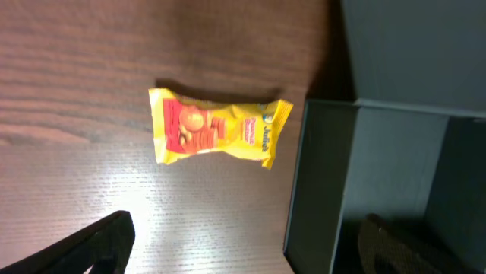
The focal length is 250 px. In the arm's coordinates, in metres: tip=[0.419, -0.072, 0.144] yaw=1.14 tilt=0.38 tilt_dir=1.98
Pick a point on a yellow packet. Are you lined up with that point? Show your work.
Yellow packet: at (200, 126)
Spot straight below the gripper: (206, 152)
Error right in the picture ≈ -0.005 m
Error up in the picture ≈ 0.022 m
Picture right, in the arm's axes = (cos(yaw), sin(yaw)) = (cos(1.14), sin(1.14)) = (0.418, 0.909)
Picture up, in the arm's axes = (-sin(yaw), cos(yaw)) = (-0.909, 0.418)
Move = error right × picture right + error up × picture up = -0.005 × (0.418, 0.909) + 0.022 × (-0.909, 0.418) = (-0.022, 0.005) m
Goal = tip + move = (0.419, -0.072) + (-0.022, 0.005) = (0.397, -0.067) m
Distance to move = √((-0.022)² + 0.005²) = 0.023 m
Lined up (within 0.02 m)? 0.023 ≥ 0.02, so no
